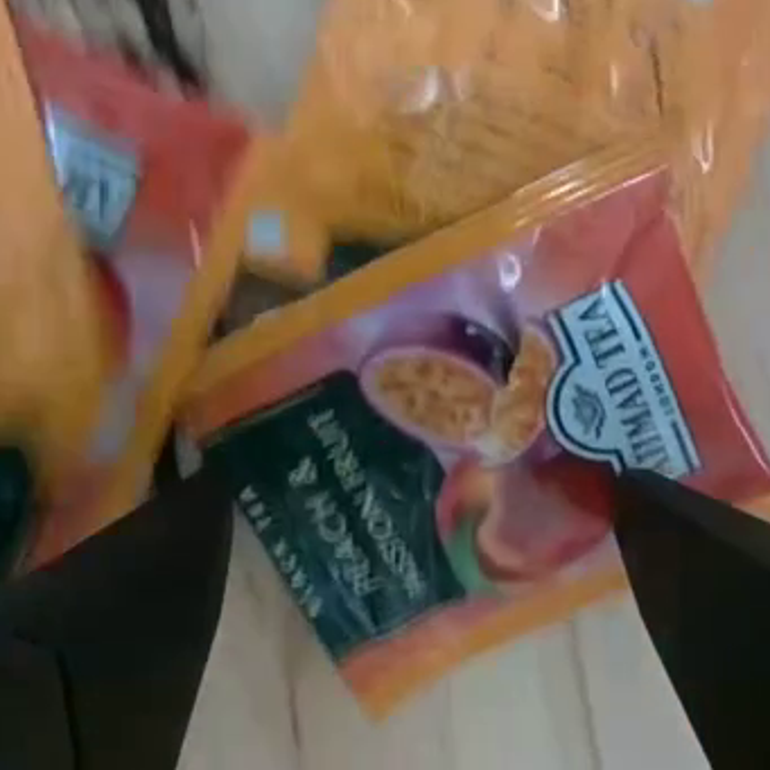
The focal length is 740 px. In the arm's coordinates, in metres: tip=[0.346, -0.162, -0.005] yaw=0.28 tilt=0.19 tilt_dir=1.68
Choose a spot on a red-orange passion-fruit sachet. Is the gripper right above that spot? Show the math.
Red-orange passion-fruit sachet: at (477, 466)
Where the gripper would land: (426, 492)
Gap right in the picture ≈ 0.008 m
Gap up in the picture ≈ 0.005 m
Picture right, in the arm's axes = (cos(yaw), sin(yaw)) = (cos(0.28), sin(0.28)) = (0.961, 0.276)
Picture up, in the arm's axes = (-sin(yaw), cos(yaw)) = (-0.276, 0.961)
Move = gap right · picture right + gap up · picture up = 0.008 · (0.961, 0.276) + 0.005 · (-0.276, 0.961) = (0.006, 0.007) m
Goal = tip + move = (0.346, -0.162) + (0.006, 0.007) = (0.352, -0.155) m
Distance to move = √(0.006² + 0.007²) = 0.009 m
Lined up (within 0.02 m)? 0.009 < 0.02, so yes
